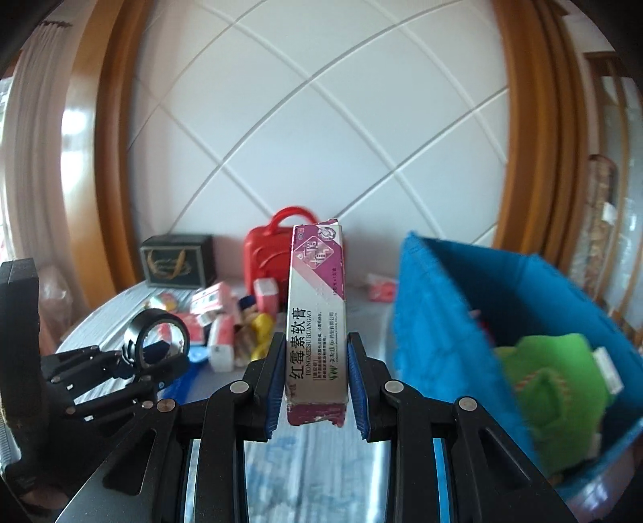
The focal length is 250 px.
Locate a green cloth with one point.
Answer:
(555,386)

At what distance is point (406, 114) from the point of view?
64.9 cm

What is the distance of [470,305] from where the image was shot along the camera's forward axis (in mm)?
563

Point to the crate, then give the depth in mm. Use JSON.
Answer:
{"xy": [434, 322], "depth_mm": 283}

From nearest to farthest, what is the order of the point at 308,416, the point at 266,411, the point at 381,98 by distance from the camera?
the point at 266,411 < the point at 308,416 < the point at 381,98

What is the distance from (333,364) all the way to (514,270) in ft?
2.171

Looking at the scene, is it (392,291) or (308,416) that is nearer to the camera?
(308,416)

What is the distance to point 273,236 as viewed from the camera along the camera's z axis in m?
0.664

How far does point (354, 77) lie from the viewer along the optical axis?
0.607m

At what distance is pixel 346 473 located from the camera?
1.022 feet

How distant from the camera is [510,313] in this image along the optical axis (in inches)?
20.88

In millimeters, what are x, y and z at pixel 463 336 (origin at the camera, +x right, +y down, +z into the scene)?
(148, 63, 212)

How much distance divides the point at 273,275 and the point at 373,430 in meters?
0.646

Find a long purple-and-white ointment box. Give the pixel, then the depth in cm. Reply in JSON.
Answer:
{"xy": [316, 318], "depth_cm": 11.3}

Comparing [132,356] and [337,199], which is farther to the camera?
[337,199]

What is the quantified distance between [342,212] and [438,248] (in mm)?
372

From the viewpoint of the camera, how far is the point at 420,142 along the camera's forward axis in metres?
0.686

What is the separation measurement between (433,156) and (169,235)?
100.2 cm

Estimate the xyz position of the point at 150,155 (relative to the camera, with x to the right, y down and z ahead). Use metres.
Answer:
(-0.644, -0.459, 0.722)

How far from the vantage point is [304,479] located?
30.0cm
